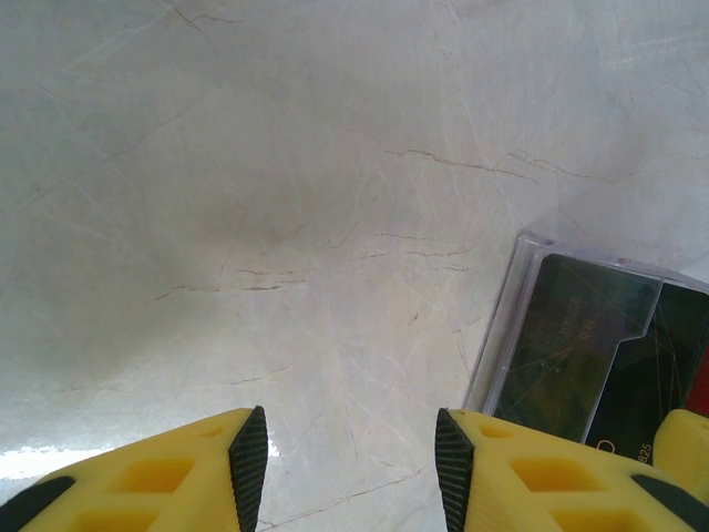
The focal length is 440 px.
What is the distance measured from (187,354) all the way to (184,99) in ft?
0.21

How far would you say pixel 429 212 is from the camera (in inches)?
5.69

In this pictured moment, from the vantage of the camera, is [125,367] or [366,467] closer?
[125,367]

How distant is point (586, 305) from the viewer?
177mm

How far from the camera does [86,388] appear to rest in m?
0.10

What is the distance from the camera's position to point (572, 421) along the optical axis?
17.1 centimetres

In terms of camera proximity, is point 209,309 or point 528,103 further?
point 528,103

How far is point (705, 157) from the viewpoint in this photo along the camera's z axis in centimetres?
23.8

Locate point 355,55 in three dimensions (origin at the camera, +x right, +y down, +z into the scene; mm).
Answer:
(2, -58, 119)

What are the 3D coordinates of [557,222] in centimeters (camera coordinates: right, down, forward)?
(8.8, -1.9, 18.1)

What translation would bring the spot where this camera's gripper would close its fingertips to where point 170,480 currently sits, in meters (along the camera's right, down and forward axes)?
(-0.030, -0.001, -0.023)

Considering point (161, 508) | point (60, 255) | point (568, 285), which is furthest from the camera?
point (568, 285)

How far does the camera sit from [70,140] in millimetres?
90

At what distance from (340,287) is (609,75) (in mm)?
148

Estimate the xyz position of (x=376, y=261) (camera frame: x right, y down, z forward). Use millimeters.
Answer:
(9, -2, 138)

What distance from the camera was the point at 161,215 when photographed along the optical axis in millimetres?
102

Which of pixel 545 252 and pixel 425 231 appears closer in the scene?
pixel 425 231

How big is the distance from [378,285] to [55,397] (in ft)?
0.30

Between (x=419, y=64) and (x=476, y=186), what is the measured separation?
4.7 cm

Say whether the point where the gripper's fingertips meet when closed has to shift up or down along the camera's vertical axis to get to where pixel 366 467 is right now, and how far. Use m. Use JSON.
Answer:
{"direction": "down", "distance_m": 0.036}

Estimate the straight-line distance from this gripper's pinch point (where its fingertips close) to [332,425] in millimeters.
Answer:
53

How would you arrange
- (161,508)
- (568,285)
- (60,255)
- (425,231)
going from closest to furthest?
(161,508) → (60,255) → (425,231) → (568,285)

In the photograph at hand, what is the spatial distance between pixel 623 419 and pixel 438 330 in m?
0.08

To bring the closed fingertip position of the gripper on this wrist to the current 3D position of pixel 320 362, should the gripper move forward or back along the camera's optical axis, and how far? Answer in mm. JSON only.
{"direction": "forward", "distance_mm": 42}

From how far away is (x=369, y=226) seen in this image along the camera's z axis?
0.438 feet

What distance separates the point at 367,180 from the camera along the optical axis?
0.13 m

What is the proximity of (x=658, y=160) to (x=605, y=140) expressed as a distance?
0.164ft
